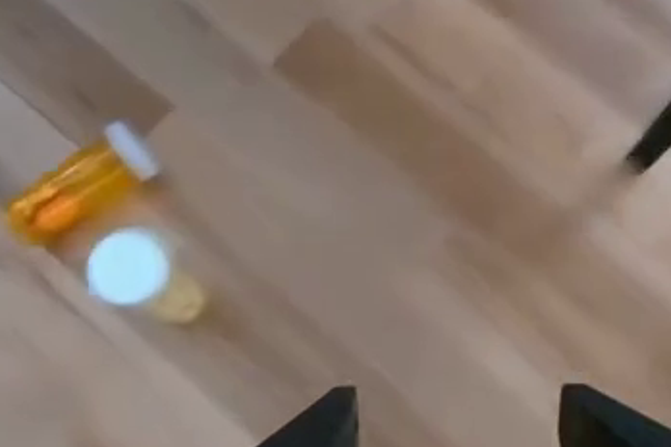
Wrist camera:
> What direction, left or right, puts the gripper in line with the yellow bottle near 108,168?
I'm going with left.
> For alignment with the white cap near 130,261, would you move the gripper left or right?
Confirmed: left.
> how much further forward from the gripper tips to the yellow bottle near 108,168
Around 17.8 centimetres forward.
